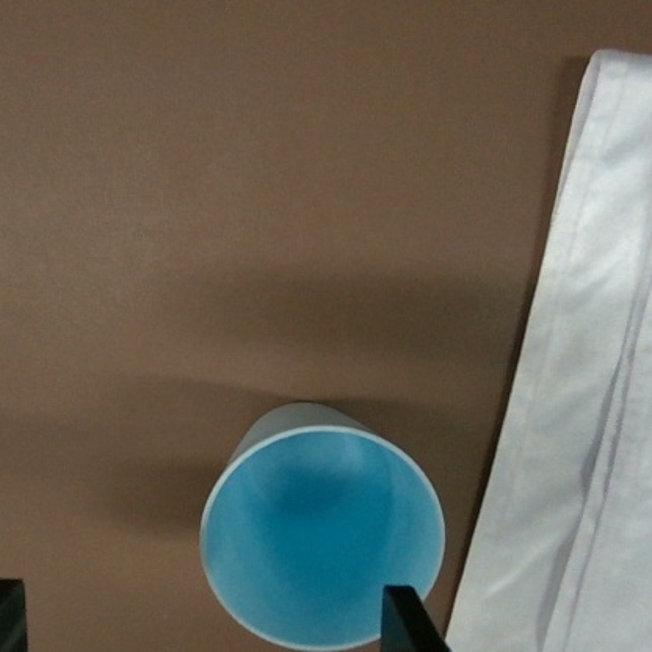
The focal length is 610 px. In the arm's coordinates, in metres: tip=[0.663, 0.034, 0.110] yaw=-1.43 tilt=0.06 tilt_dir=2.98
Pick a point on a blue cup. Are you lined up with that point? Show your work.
Blue cup: at (323, 516)
Going straight down, the gripper lands at: (213, 554)
Error right in the picture ≈ 0.044 m
Error up in the picture ≈ -0.014 m, ignoring height (the point only appears above the landing spot because of the viewpoint)
Picture right, in the arm's axes = (cos(yaw), sin(yaw)) = (cos(-1.43), sin(-1.43)) = (0.140, -0.990)
Picture up, in the arm's axes = (-sin(yaw), cos(yaw)) = (0.990, 0.140)
Move = error right * picture right + error up * picture up = 0.044 * (0.140, -0.990) + (-0.014) * (0.990, 0.140) = (-0.008, -0.046) m
Goal = tip + move = (0.663, 0.034) + (-0.008, -0.046) = (0.655, -0.012) m
Distance to move = sqrt((-0.008)^2 + (-0.046)^2) = 0.047 m
Lined up (within 0.02 m)? 0.047 >= 0.02, so no
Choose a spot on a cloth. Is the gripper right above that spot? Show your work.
Cloth: at (602, 575)
Going straight down, the gripper lands at: (213, 554)
Error right in the picture ≈ 0.173 m
Error up in the picture ≈ -0.046 m
Picture right, in the arm's axes = (cos(yaw), sin(yaw)) = (cos(-1.43), sin(-1.43)) = (0.140, -0.990)
Picture up, in the arm's axes = (-sin(yaw), cos(yaw)) = (0.990, 0.140)
Move = error right * picture right + error up * picture up = 0.173 * (0.140, -0.990) + (-0.046) * (0.990, 0.140) = (-0.021, -0.178) m
Goal = tip + move = (0.663, 0.034) + (-0.021, -0.178) = (0.642, -0.144) m
Distance to move = sqrt((-0.021)^2 + (-0.178)^2) = 0.179 m
Lined up (within 0.02 m)? 0.179 >= 0.02, so no
